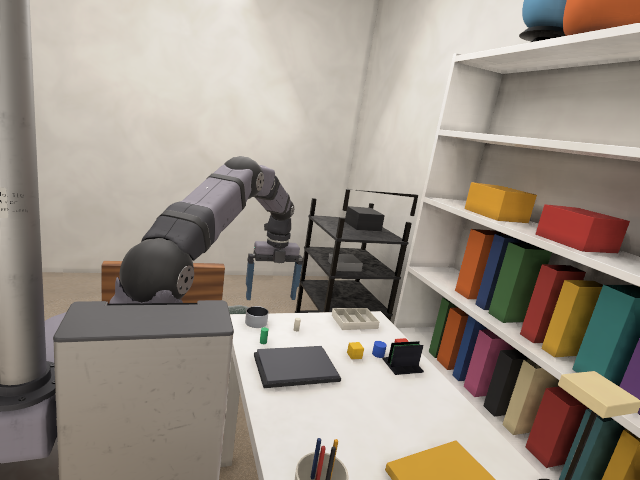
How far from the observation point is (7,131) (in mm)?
389

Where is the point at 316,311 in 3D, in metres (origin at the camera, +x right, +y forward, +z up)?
(-0.029, 3.242, -0.587)

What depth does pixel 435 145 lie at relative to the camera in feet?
6.710

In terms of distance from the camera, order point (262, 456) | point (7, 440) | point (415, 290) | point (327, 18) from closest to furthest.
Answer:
point (7, 440) → point (262, 456) → point (415, 290) → point (327, 18)

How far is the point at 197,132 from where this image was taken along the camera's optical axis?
3395 millimetres

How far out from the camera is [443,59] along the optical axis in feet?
8.621

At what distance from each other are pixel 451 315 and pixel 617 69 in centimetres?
121.9

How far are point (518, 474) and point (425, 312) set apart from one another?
134.9 centimetres

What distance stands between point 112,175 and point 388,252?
236.8 cm

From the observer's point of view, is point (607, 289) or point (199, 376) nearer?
point (199, 376)

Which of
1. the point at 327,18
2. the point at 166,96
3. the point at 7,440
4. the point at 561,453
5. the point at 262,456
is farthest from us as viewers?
the point at 327,18

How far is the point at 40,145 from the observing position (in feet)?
10.051

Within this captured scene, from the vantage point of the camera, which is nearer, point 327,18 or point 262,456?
point 262,456

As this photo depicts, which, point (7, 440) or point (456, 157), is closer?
point (7, 440)

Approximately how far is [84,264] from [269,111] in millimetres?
2097

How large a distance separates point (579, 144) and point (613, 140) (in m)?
0.327

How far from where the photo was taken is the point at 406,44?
3.070 metres

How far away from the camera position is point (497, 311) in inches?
66.63

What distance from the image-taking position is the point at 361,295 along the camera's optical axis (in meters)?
3.008

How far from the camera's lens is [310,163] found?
380.1 centimetres

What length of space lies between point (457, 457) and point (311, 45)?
132.73 inches

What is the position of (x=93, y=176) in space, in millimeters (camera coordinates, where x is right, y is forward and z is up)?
(-1860, 3245, 521)

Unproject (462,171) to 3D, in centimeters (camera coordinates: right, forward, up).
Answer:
(77.3, 214.3, 37.2)
